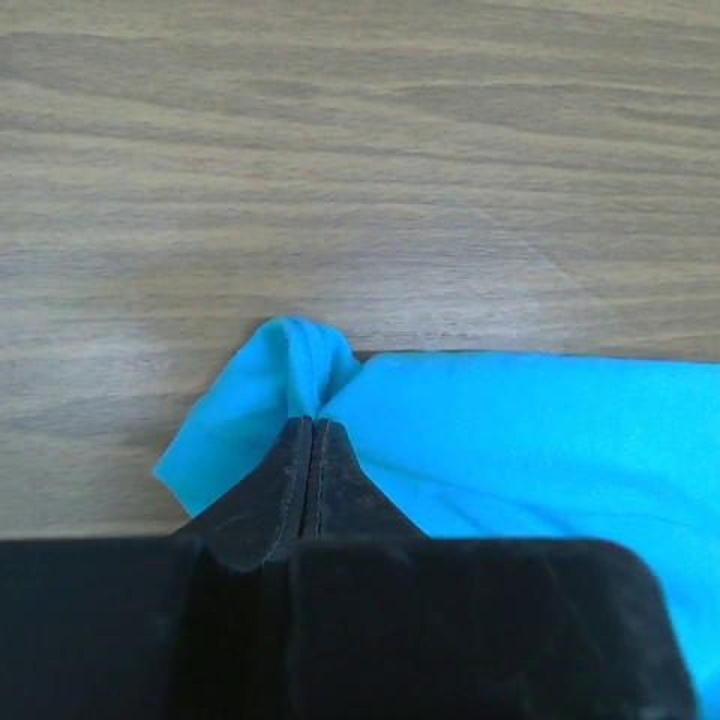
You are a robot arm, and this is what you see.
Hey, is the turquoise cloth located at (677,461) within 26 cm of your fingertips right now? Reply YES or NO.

YES.

